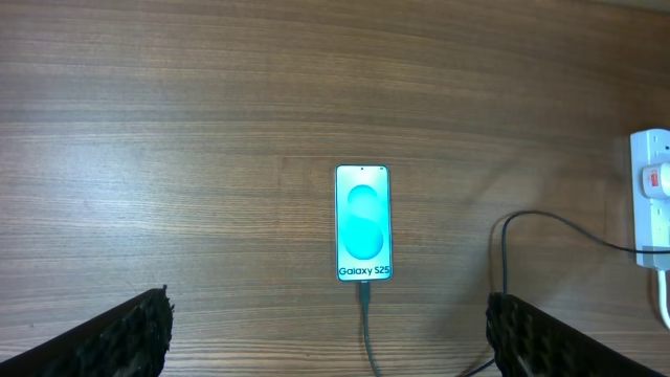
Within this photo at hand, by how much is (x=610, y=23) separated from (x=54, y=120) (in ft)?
2.66

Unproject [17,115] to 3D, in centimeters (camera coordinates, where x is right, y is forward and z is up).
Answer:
(-36.7, 38.7, 8.5)

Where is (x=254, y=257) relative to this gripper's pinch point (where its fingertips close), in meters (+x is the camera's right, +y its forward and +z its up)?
(-0.097, 0.317, -0.048)

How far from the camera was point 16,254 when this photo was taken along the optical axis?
1.216 ft

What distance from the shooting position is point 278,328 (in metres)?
0.41

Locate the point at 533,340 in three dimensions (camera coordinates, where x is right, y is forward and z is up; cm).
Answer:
(4.6, 7.8, -3.5)

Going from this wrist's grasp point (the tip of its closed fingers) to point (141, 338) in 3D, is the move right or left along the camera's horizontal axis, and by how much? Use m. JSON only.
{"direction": "left", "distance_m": 0.047}

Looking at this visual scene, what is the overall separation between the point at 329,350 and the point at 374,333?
0.196 feet

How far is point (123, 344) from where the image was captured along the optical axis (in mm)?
76

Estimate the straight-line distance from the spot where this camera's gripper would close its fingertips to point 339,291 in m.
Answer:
0.34

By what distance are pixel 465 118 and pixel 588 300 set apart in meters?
0.31

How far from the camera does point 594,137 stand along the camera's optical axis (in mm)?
514

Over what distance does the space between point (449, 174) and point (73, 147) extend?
47.0 cm

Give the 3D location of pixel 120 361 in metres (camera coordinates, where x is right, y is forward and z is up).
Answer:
(-0.050, 0.078, -0.040)

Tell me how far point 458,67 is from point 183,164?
397mm

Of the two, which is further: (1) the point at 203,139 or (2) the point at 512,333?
(1) the point at 203,139

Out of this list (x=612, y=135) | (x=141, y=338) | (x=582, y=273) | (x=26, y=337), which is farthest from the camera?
(x=612, y=135)

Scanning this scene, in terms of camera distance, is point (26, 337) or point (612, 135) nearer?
point (26, 337)

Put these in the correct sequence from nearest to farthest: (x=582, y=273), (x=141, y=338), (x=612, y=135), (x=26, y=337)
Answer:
(x=141, y=338)
(x=26, y=337)
(x=582, y=273)
(x=612, y=135)

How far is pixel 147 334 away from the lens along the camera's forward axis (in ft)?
0.28

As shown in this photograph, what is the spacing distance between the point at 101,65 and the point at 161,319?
17.24 inches

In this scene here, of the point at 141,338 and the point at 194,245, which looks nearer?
the point at 141,338

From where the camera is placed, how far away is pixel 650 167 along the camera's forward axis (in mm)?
484

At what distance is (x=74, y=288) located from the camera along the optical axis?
0.38 metres

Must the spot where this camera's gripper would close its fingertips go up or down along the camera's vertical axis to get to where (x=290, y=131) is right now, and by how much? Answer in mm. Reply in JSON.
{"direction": "up", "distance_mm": 108}

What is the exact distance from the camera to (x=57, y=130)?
1.287ft

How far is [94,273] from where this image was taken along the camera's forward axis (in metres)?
0.38
